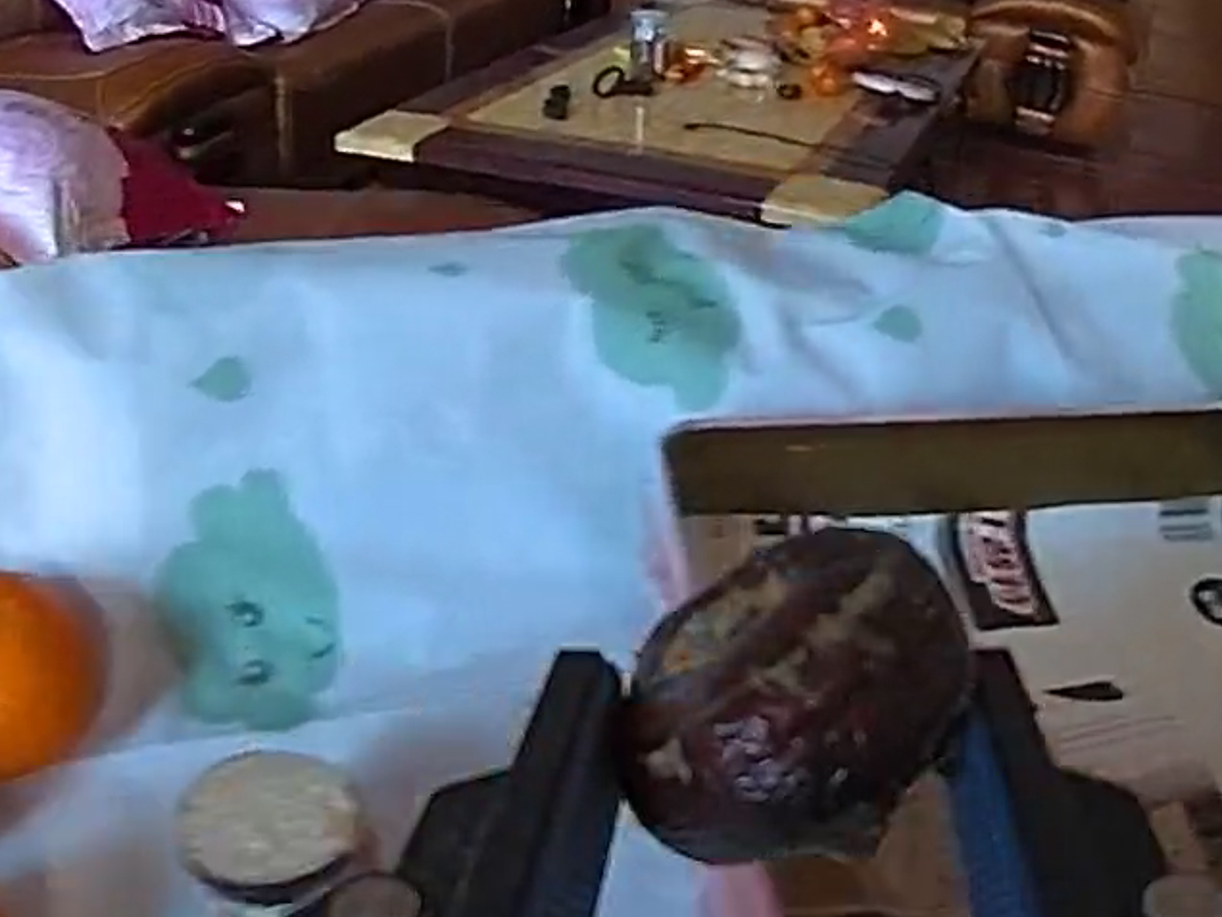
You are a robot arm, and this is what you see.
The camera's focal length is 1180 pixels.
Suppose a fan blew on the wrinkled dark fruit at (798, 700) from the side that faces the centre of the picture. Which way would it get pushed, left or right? Right.
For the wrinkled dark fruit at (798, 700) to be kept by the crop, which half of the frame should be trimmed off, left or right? Left.
